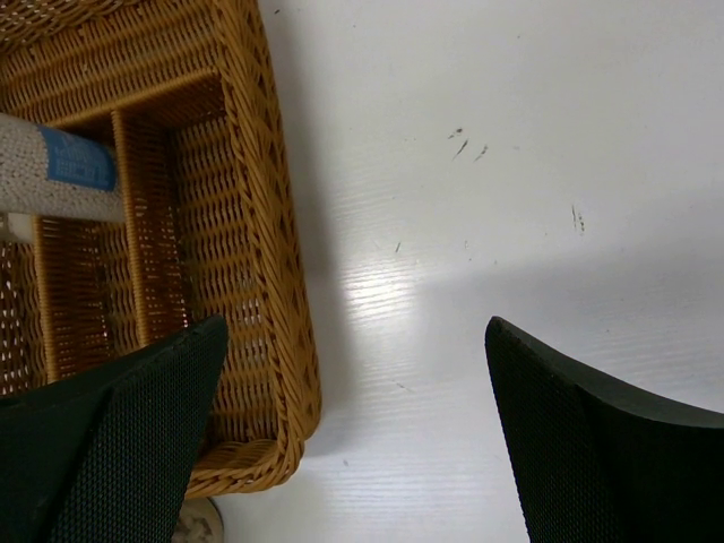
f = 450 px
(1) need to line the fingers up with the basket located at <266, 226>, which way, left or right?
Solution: left
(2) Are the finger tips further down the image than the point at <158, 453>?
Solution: no
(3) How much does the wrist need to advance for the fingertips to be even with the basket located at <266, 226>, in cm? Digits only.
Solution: 11.1
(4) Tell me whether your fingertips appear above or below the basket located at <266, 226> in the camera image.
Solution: below
